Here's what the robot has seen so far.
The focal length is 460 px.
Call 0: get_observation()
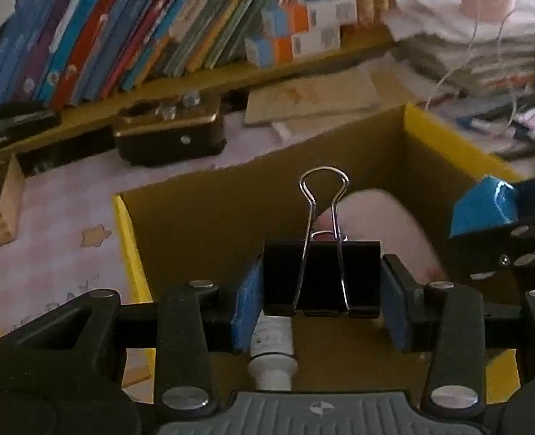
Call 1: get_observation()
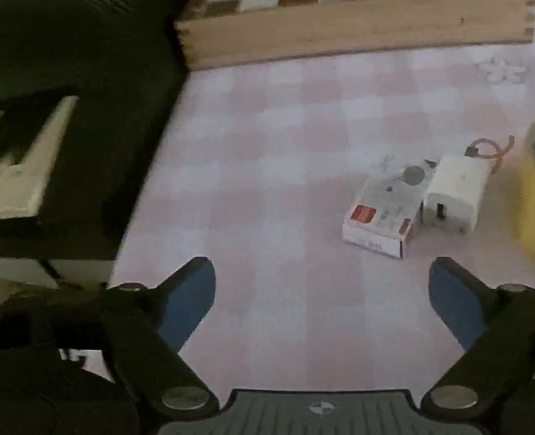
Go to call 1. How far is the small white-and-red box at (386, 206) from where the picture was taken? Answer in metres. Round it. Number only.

0.21

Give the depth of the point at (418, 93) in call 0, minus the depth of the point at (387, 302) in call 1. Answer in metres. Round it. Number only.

0.41

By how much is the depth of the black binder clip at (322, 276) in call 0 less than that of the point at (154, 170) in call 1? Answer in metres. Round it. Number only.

0.15

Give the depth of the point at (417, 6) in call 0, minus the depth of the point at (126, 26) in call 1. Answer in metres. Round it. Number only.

0.29

